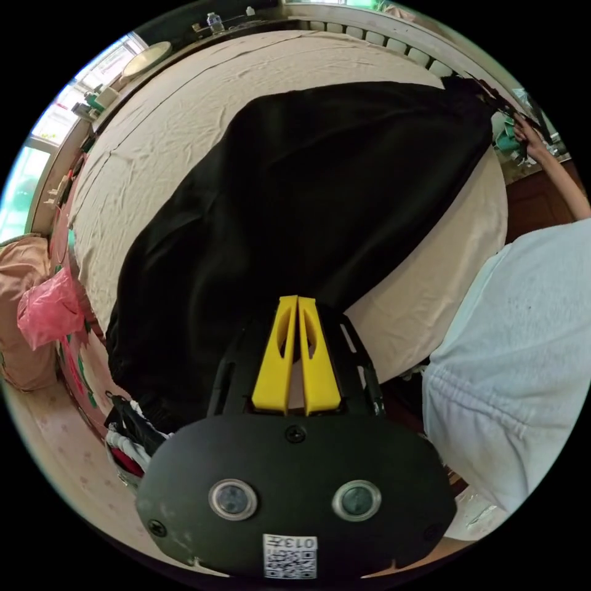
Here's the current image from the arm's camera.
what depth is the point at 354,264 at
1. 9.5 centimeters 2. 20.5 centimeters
2

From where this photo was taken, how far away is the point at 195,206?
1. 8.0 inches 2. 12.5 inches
1

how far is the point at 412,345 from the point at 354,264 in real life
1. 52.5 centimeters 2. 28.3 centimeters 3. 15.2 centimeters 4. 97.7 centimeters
3

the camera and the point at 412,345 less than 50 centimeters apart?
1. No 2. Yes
2

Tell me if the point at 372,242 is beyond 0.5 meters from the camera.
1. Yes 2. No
2

